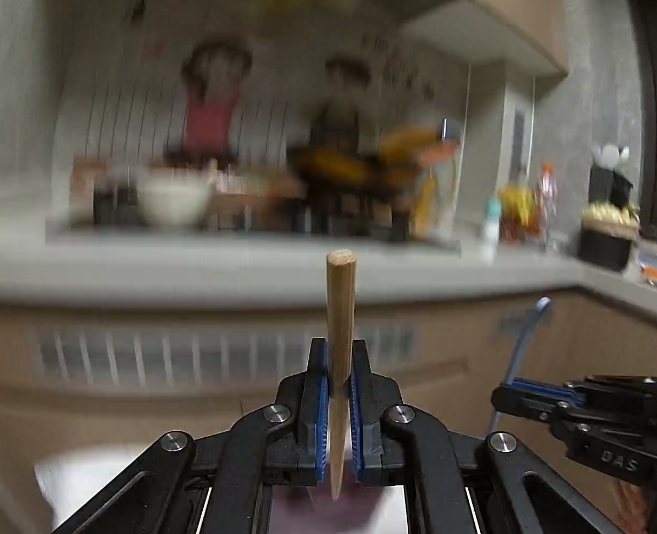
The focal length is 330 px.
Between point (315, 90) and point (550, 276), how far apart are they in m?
0.815

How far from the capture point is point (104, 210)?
43.9 centimetres

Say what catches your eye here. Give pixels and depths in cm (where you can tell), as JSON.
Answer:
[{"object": "white bowl", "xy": [174, 199], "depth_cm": 38.7}, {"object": "wooden chopstick", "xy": [342, 304]}, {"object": "blue handle", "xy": [523, 342]}, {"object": "grey kitchen counter", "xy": [226, 266], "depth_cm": 34.7}]

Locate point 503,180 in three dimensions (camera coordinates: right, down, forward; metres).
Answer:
(0.620, -0.304, 1.039)

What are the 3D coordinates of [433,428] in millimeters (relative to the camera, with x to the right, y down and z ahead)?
(27, 43, 77)

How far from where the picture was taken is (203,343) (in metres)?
0.383

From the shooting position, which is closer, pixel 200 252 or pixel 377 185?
pixel 200 252

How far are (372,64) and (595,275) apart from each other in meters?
0.924

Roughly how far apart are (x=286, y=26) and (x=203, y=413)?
0.993m

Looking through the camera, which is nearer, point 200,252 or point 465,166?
point 200,252

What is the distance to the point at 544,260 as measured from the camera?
0.667 metres

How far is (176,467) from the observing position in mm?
64

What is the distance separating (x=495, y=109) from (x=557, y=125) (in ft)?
0.829

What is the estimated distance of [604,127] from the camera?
0.763m

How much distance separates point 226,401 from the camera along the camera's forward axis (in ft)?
1.369

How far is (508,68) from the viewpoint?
93.0 cm

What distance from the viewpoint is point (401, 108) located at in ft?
3.340

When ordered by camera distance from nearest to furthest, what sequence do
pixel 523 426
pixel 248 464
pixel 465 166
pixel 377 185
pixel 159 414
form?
pixel 248 464 < pixel 159 414 < pixel 377 185 < pixel 523 426 < pixel 465 166
